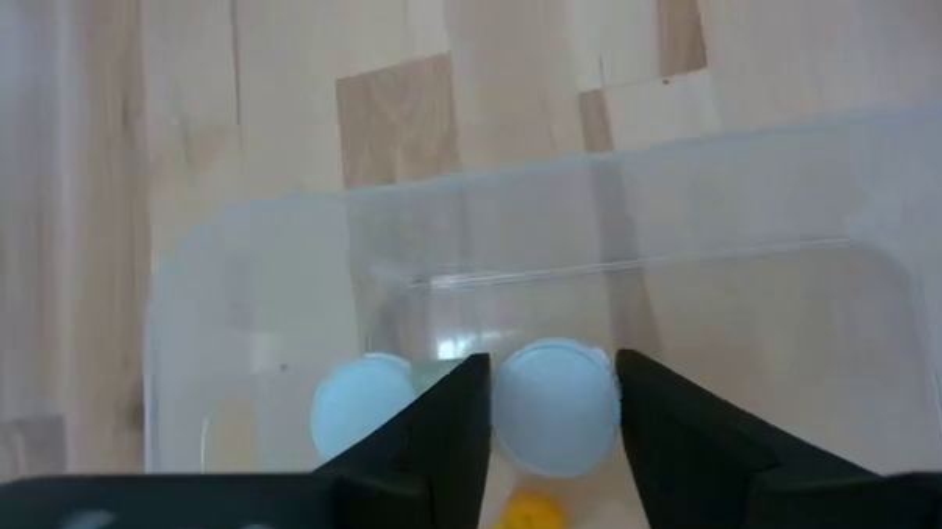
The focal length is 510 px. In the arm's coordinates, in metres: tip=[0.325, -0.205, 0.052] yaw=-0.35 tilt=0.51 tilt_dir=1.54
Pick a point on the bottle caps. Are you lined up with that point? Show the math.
Bottle caps: pixel (556, 408)
Where the gripper would land: (551, 374)
Error right in the image ≈ 0.002 m
Error up in the image ≈ -0.007 m
Image right, in the arm's axes = (cos(yaw), sin(yaw)) = (cos(-0.35), sin(-0.35)) = (0.939, -0.343)
Image up, in the arm's axes = (-sin(yaw), cos(yaw)) = (0.343, 0.939)
Move = error right × image right + error up × image up = 0.002 × (0.939, -0.343) + (-0.007) × (0.343, 0.939) = (-0.001, -0.007) m
Target = tip + move = (0.325, -0.205) + (-0.001, -0.007) = (0.324, -0.212) m
Length of the move = √((-0.001)² + (-0.007)²) = 0.007 m
Lined up (within 0.02 m)? 0.007 < 0.02, so yes
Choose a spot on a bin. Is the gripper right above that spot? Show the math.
Bin: pixel (750, 203)
Where the gripper would land: (551, 374)
Error right in the image ≈ 0.060 m
Error up in the image ≈ 0.052 m
Image right, in the arm's axes = (cos(yaw), sin(yaw)) = (cos(-0.35), sin(-0.35)) = (0.939, -0.343)
Image up, in the arm's axes = (-sin(yaw), cos(yaw)) = (0.343, 0.939)
Move = error right × image right + error up × image up = 0.060 × (0.939, -0.343) + 0.052 × (0.343, 0.939) = (0.074, 0.028) m
Target = tip + move = (0.325, -0.205) + (0.074, 0.028) = (0.399, -0.177) m
Length of the move = √(0.074² + 0.028²) = 0.079 m
Lined up (within 0.02 m)? 0.079 ≥ 0.02, so no
